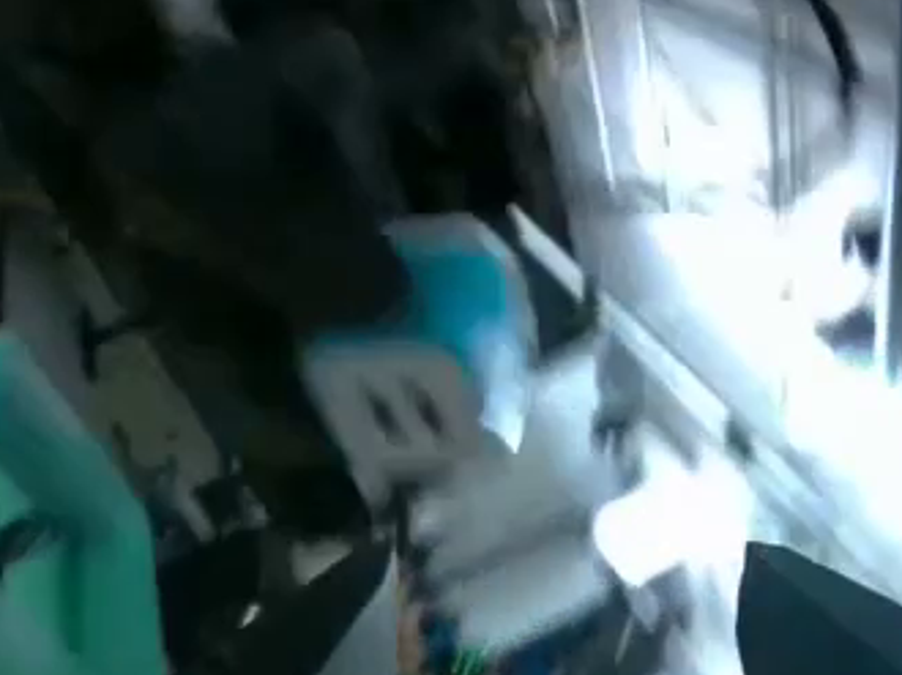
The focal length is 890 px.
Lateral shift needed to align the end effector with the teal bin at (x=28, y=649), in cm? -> 23.9 to the left
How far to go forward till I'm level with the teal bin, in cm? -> 26.9
